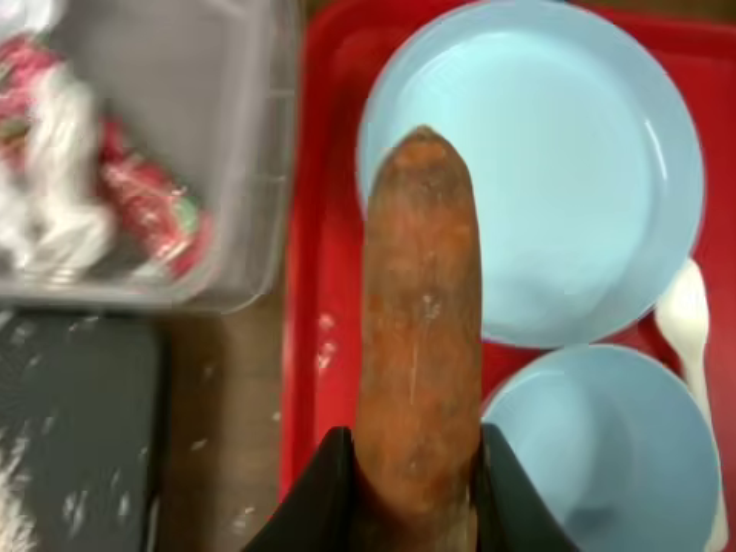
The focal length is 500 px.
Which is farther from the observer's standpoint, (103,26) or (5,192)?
(103,26)

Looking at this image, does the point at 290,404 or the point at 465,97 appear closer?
the point at 290,404

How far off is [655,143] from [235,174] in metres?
0.229

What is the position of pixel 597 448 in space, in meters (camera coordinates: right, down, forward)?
(0.121, 0.091, 0.250)

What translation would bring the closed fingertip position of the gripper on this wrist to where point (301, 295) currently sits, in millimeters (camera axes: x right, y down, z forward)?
(-40, -25, 151)

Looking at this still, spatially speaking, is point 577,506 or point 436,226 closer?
point 436,226

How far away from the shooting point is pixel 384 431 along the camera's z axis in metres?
0.080

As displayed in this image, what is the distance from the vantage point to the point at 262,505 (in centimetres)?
24.7

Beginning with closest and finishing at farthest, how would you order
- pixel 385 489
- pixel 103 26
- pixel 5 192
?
pixel 385 489
pixel 5 192
pixel 103 26

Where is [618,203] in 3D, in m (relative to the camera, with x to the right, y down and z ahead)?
(0.140, -0.041, 0.266)

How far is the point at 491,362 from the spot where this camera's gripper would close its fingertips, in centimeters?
17.1

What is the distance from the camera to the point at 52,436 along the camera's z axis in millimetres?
243

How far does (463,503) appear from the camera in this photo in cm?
8.0

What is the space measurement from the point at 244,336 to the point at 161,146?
0.336 ft

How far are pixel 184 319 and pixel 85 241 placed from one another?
58mm

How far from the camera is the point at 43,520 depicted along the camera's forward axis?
0.239 meters

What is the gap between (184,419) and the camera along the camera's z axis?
0.249m

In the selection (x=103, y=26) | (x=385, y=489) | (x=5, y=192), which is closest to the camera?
(x=385, y=489)

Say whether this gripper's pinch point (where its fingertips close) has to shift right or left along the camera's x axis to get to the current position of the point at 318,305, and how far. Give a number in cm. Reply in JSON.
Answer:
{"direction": "left", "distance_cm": 3.3}

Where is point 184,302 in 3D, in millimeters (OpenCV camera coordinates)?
(-87, 13, 249)

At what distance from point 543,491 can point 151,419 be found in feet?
0.648

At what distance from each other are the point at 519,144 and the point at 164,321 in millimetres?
205

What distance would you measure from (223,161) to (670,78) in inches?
10.20

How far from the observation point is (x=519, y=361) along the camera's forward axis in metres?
0.257

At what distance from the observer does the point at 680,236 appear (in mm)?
250

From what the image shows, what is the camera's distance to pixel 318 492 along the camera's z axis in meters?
0.068

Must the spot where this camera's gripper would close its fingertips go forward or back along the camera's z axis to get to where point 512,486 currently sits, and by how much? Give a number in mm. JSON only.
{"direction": "back", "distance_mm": 28}
